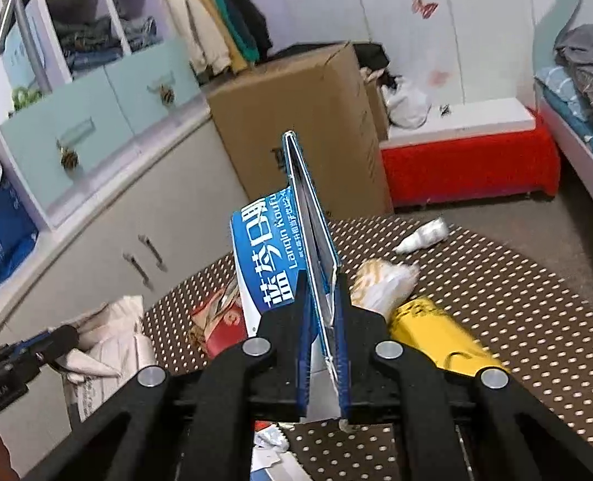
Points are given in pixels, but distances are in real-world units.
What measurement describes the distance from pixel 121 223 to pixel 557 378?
0.883 m

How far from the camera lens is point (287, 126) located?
1008mm

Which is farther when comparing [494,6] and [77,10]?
[494,6]

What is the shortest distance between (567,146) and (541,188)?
26.4 centimetres

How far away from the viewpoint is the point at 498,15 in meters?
1.067

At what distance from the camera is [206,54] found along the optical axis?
3.541 ft

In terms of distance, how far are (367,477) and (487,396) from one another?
0.663 feet

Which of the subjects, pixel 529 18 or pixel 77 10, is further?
pixel 529 18

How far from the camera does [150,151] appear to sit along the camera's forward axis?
922 mm

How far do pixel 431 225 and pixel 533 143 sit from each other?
45.38 inches

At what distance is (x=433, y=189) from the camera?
4.552ft

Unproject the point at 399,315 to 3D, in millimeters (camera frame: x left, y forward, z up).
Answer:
(-79, 252, -60)

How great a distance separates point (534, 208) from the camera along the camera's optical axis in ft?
4.098

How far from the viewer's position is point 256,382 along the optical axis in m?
0.079

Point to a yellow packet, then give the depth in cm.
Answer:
(437, 338), 22.4 cm

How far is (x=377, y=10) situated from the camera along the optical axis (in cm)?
125.2

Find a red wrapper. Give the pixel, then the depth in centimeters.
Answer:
[217, 324], 31.7 centimeters

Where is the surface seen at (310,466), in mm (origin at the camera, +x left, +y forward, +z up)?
(-7, 229, -183)

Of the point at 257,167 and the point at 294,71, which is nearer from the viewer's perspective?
the point at 294,71
